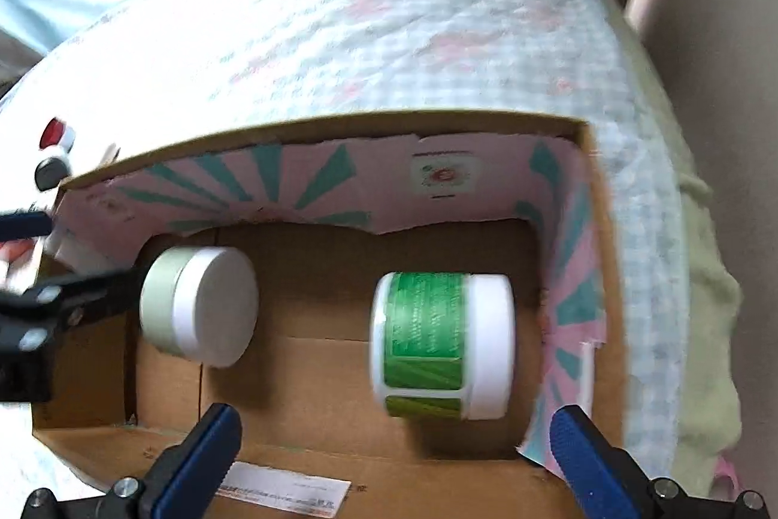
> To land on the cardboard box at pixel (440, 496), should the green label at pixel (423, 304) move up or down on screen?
down
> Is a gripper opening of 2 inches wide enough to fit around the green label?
Yep.
